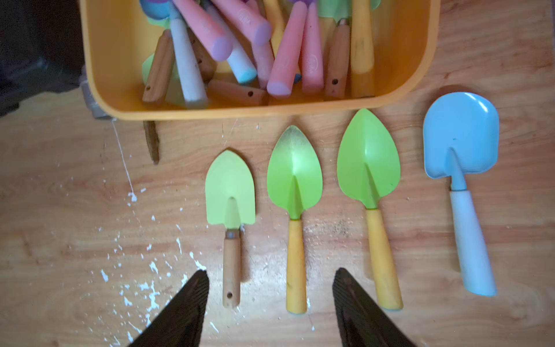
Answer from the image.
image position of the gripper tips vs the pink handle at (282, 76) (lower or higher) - Lower
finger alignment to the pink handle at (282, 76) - Right 0.009 meters, up 0.079 meters
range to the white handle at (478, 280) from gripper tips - 0.253 meters
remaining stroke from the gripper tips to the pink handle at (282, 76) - 0.148 meters
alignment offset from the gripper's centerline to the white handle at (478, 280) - Right 0.219 meters, down 0.102 meters
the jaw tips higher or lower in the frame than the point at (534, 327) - Higher
